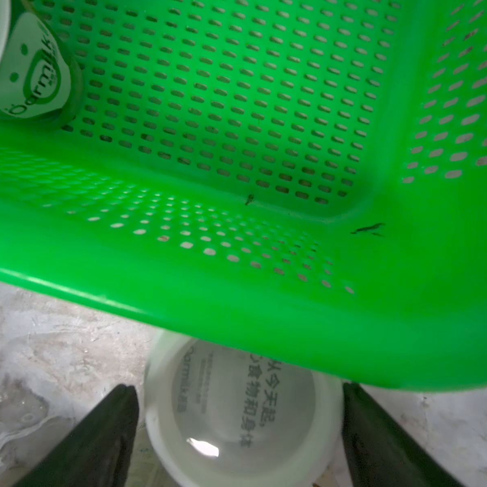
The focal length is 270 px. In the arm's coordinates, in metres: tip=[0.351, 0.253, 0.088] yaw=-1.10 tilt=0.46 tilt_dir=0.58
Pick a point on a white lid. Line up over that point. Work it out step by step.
White lid: pixel (245, 414)
Spot straight below the gripper: (239, 396)
Error right in the image ≈ 0.003 m
Error up in the image ≈ -0.006 m
Image right, in the arm's axes = (cos(yaw), sin(yaw)) = (cos(-1.10), sin(-1.10)) = (0.454, -0.891)
Image up, in the arm's axes = (-sin(yaw), cos(yaw)) = (0.891, 0.454)
Move = error right × image right + error up × image up = 0.003 × (0.454, -0.891) + (-0.006) × (0.891, 0.454) = (-0.004, -0.005) m
Goal = tip + move = (0.351, 0.253) + (-0.004, -0.005) = (0.347, 0.248) m
Distance to move = √((-0.004)² + (-0.005)²) = 0.006 m
Already lined up (within 0.02 m)? 0.006 < 0.02, so yes
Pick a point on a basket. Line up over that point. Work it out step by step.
Basket: pixel (334, 186)
Spot straight below the gripper: (239, 396)
Error right in the image ≈ 0.050 m
Error up in the image ≈ 0.080 m
Image right, in the arm's axes = (cos(yaw), sin(yaw)) = (cos(-1.10), sin(-1.10)) = (0.454, -0.891)
Image up, in the arm's axes = (-sin(yaw), cos(yaw)) = (0.891, 0.454)
Move = error right × image right + error up × image up = 0.050 × (0.454, -0.891) + 0.080 × (0.891, 0.454) = (0.094, -0.008) m
Goal = tip + move = (0.351, 0.253) + (0.094, -0.008) = (0.445, 0.245) m
Distance to move = √(0.094² + (-0.008)²) = 0.094 m
Already lined up (within 0.02 m)? 0.094 ≥ 0.02, so no
